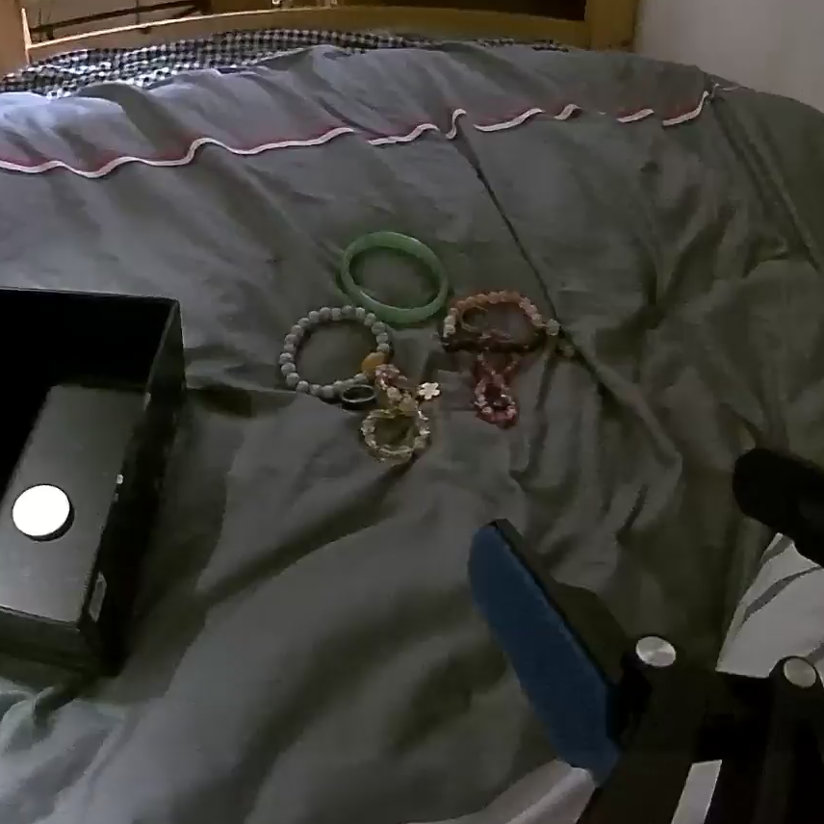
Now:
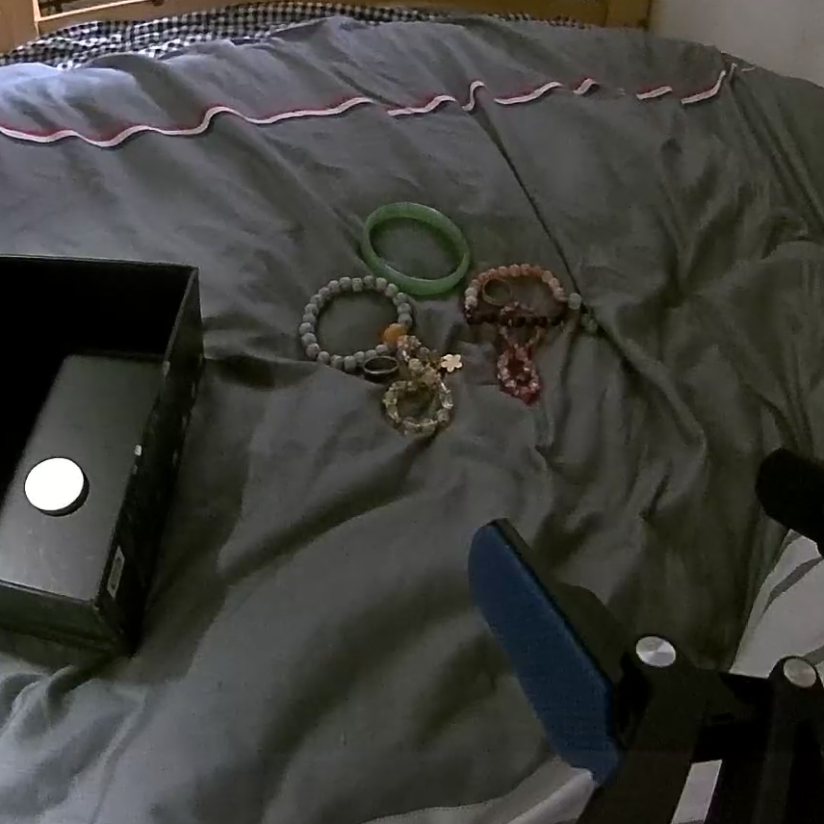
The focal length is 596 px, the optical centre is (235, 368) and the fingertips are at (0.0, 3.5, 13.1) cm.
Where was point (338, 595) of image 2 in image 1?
[313, 617]
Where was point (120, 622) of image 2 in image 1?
[101, 643]
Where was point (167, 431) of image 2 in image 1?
[148, 459]
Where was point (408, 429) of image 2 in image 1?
[385, 456]
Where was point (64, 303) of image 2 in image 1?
[50, 333]
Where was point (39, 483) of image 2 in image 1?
[26, 509]
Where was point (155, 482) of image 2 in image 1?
[136, 509]
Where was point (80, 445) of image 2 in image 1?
[65, 472]
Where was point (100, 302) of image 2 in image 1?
[83, 333]
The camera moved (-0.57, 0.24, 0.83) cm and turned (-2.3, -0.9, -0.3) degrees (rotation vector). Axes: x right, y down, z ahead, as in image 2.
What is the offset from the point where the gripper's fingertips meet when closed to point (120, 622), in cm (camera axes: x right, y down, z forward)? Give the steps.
In image 1: (101, 643)
Lens distortion: too large to triangulate
Estimated depth ≈ 20.3 cm
Right of the camera ≈ -4.3 cm
Down from the camera ≈ 9.4 cm
From the fingertips = (right, down, depth) − fingertips = (-4.3, 9.4, 20.3) − (0.0, 3.5, 13.1) = (-4.3, 5.9, 7.2) cm
Would closing now pinch that exact spot? no
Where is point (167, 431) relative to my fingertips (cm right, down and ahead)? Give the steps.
In image 1: (148, 459)
Lens distortion: small
Without the rotation = (148, 459) rotated by (2.3, 0.9, 0.3) degrees = (158, 434)
Parallax in x = 158 − 167 = -9 px, too small to triangulate
Estimated depth ≈ 25.4 cm
Right of the camera = (x − centre x) × depth ÷ focal length = (167 − 235) × 25.4 ÷ 596 = -2.9 cm
Down from the camera = (y − centre y) × depth ÷ focal length = (431 − 368) × 25.4 ÷ 596 = 2.7 cm
From the fingertips = (right, down, depth) − fingertips = (-2.9, 2.7, 25.4) − (0.0, 3.5, 13.1) = (-2.9, -0.8, 12.3) cm
Would closing now pinch that exact spot? no
